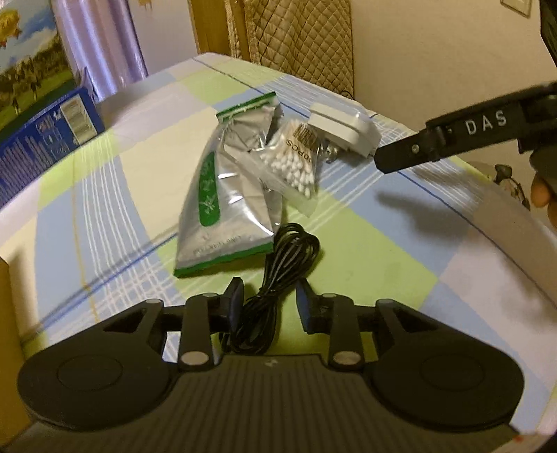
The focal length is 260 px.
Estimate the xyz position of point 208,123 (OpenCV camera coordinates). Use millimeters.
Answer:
(-80, -124, 311)

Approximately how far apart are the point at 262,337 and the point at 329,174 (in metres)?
0.160

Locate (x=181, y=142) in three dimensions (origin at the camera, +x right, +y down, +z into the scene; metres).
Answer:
(-0.108, -0.094, 0.290)

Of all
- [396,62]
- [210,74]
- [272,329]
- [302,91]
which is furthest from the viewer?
[396,62]

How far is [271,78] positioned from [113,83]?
3.691 feet

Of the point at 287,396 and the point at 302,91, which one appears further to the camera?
the point at 302,91

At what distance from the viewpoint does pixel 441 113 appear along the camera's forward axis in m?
0.604

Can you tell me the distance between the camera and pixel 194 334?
0.233 ft

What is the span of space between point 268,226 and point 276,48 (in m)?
0.582

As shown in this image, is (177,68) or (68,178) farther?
(177,68)

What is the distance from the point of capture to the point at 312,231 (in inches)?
7.95

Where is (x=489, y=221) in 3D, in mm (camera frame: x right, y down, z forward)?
(213, 1, 187)

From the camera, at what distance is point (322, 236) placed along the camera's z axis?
198mm

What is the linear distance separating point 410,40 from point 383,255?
0.724 m

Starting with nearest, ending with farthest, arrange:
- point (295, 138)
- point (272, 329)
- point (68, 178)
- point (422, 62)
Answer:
point (272, 329) → point (295, 138) → point (68, 178) → point (422, 62)

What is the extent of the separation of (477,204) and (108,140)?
18.78 inches

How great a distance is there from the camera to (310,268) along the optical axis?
0.182 metres

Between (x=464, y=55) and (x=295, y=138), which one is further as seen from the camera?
(x=464, y=55)

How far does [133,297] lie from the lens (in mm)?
175

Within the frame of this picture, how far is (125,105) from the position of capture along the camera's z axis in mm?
393

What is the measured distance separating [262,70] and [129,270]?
0.394 metres

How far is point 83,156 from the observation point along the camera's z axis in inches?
11.93

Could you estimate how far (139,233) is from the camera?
21.2 cm
